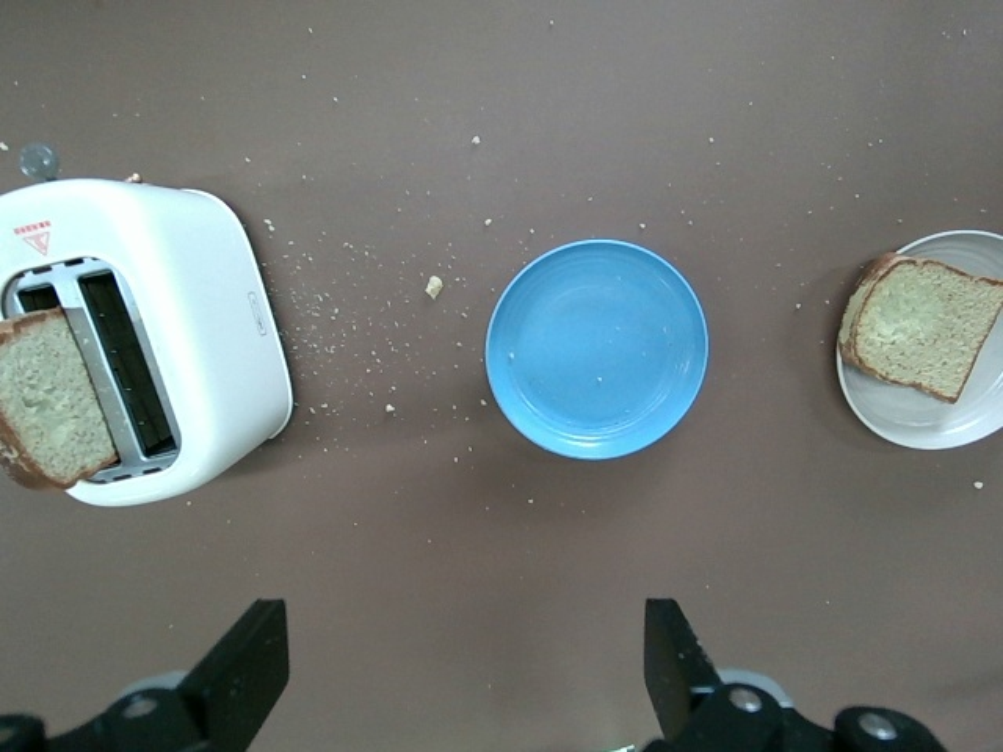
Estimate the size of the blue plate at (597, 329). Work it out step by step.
Real span: about 19.7 cm
Opposite edges: (486, 349), (707, 349)
Span in the image = 707 - 486 = 221 px
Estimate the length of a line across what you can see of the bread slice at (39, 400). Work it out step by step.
Real span: about 10.6 cm
Opposite edges: (12, 318), (68, 486)
Span in the image = sqrt((68 - 12)^2 + (486 - 318)^2) = 177 px
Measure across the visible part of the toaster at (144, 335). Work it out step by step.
Real span: about 21.3 cm
Opposite edges: (92, 179), (195, 487)
Span in the image = sqrt((195 - 92)^2 + (487 - 179)^2) = 325 px
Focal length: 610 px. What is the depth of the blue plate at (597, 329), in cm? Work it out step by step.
Depth = focal length * real span / span in the image = 610 * 19.7 / 221 = 54.4 cm
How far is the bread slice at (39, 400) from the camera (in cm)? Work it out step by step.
Depth = focal length * real span / span in the image = 610 * 10.6 / 177 = 36.5 cm
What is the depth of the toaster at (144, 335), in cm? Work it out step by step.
Depth = focal length * real span / span in the image = 610 * 21.3 / 325 = 40.0 cm
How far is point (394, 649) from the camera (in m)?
0.635
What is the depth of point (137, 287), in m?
0.390
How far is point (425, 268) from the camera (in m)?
0.548
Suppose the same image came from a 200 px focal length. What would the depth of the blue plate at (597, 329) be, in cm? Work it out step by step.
Depth = focal length * real span / span in the image = 200 * 19.7 / 221 = 17.8 cm
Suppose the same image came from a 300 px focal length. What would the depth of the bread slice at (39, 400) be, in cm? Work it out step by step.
Depth = focal length * real span / span in the image = 300 * 10.6 / 177 = 18.0 cm
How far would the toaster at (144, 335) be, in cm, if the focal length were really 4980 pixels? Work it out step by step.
Depth = focal length * real span / span in the image = 4980 * 21.3 / 325 = 326.4 cm
